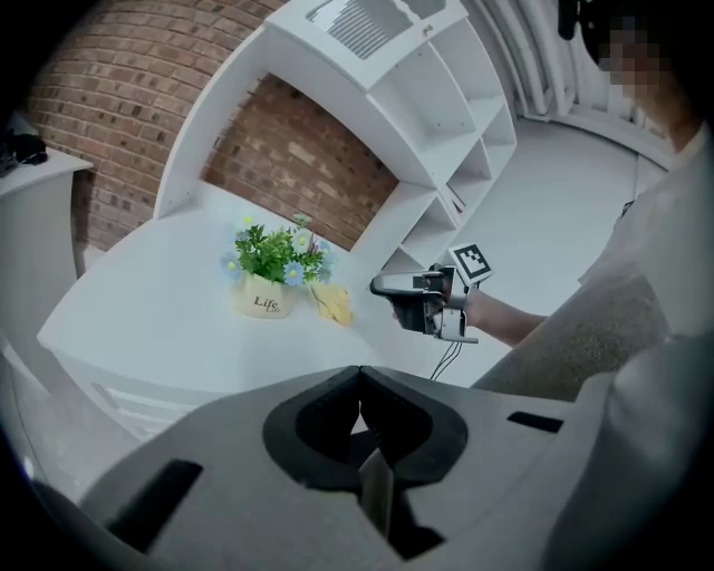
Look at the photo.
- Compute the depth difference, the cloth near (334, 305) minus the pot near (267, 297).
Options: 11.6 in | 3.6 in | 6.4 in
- 6.4 in
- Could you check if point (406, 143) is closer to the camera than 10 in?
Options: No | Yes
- No
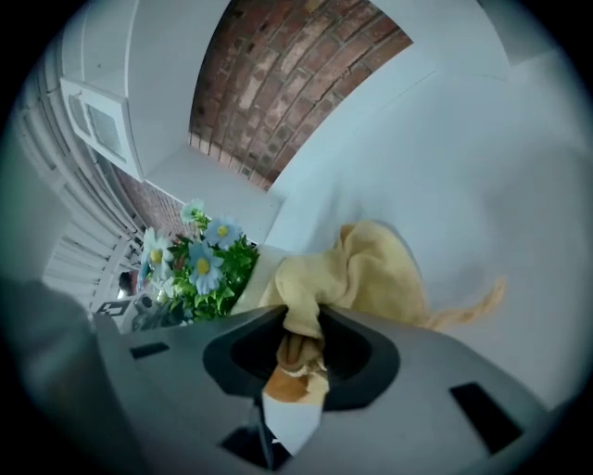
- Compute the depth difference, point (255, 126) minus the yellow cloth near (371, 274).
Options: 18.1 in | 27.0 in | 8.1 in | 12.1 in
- 12.1 in
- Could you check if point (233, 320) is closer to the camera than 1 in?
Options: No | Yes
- No
